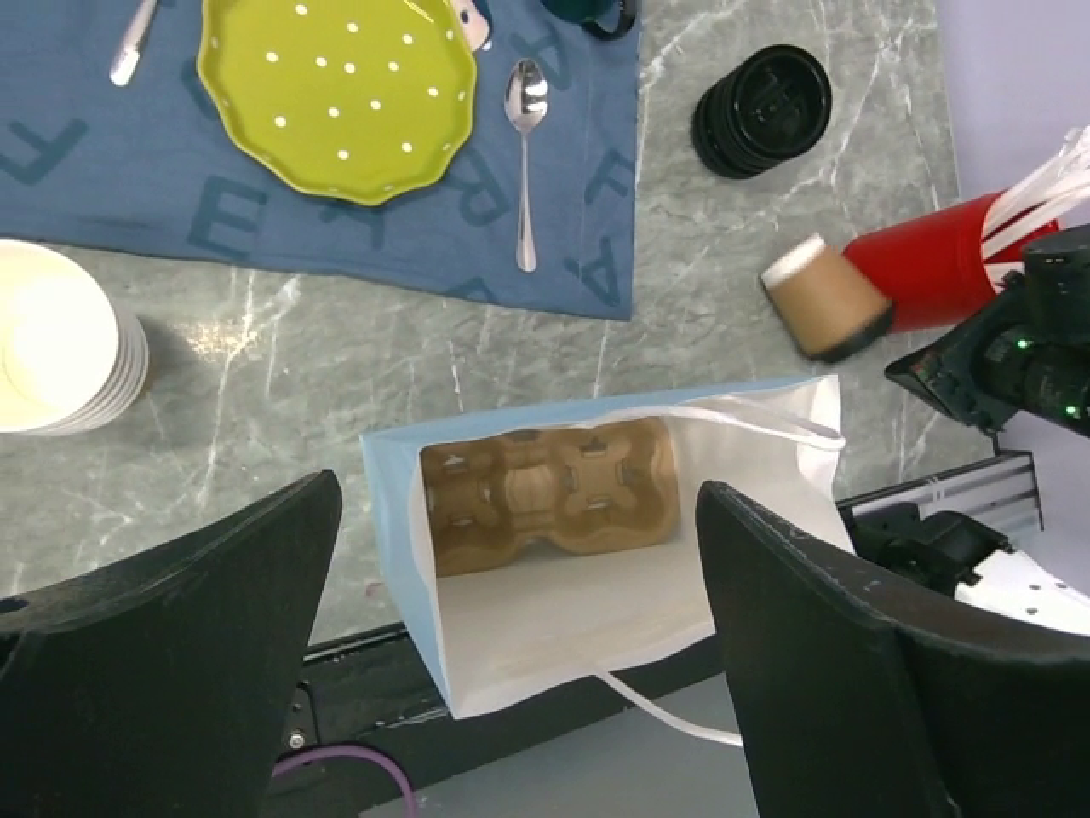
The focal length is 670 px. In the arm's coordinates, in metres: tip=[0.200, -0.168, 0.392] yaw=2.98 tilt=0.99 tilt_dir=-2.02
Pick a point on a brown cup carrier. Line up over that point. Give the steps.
Brown cup carrier: pixel (581, 489)
Where the gripper would land: (343, 458)
Gap right in the image ≈ 0.173 m
Gap up in the image ≈ -0.022 m
Image right, in the arm's axes = (cos(yaw), sin(yaw)) = (cos(2.98), sin(2.98)) = (-0.987, 0.161)
Image up, in the arm's axes = (-sin(yaw), cos(yaw)) = (-0.161, -0.987)
Move = gap right × image right + gap up × image up = 0.173 × (-0.987, 0.161) + (-0.022) × (-0.161, -0.987) = (-0.167, 0.050) m
New position = tip + move = (0.200, -0.168) + (-0.167, 0.050) = (0.033, -0.118) m
Length of the move = √((-0.167)² + 0.050²) = 0.174 m
Lined up to begin with (within 0.02 m)? 0.174 ≥ 0.02, so no
